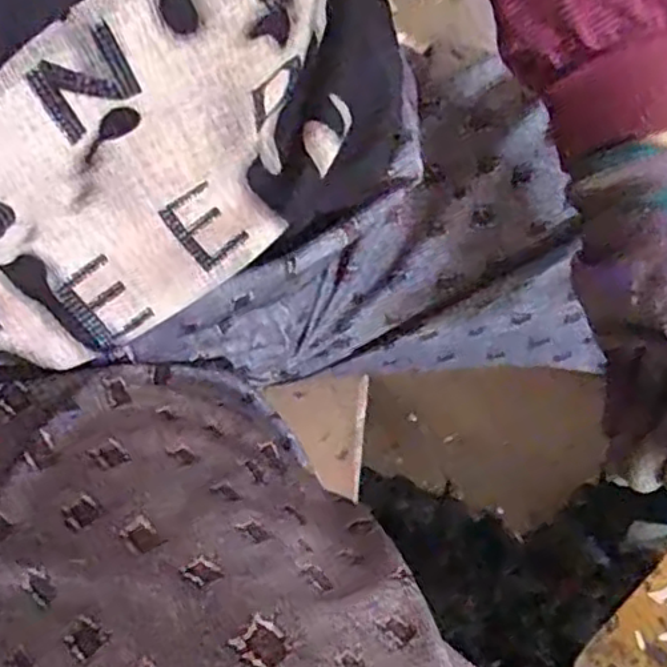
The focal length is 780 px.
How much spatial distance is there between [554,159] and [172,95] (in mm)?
261

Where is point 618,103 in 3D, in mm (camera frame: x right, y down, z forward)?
(120, -94, 335)

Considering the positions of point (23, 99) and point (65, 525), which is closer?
point (23, 99)

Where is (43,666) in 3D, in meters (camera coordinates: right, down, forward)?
(-0.094, 0.109, 0.246)

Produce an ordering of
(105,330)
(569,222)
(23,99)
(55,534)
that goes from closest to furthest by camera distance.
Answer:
(23,99) → (55,534) → (105,330) → (569,222)

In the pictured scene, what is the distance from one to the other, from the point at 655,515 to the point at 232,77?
0.63 m

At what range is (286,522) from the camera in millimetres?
276

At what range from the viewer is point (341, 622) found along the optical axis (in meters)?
0.23

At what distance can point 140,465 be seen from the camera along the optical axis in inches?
11.53

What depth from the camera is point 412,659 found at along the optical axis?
21.8cm

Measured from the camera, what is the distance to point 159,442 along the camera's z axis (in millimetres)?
307

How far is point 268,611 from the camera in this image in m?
0.23

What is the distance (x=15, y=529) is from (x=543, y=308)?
33.1cm

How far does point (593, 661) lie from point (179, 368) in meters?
0.29

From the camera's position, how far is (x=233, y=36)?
25.5 cm

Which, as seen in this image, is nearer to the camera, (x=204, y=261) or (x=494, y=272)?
(x=204, y=261)

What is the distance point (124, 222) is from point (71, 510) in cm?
11.0

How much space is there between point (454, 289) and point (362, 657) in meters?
0.30

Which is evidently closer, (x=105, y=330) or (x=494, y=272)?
(x=105, y=330)

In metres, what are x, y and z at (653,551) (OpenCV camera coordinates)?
(0.306, 0.211, 0.713)

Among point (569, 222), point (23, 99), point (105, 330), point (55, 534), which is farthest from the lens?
point (569, 222)

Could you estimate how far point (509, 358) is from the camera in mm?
533

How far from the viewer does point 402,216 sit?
461mm
